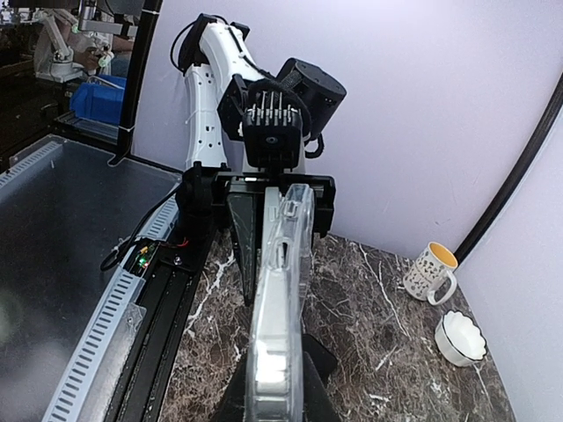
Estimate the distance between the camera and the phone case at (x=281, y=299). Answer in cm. 7.2 centimeters.
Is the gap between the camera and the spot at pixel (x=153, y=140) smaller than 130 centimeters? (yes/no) Yes.
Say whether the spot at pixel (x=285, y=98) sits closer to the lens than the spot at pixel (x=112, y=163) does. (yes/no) Yes.
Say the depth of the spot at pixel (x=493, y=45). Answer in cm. 50.8 centimeters.
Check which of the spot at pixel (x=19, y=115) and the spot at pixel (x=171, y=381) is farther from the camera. The spot at pixel (x=19, y=115).
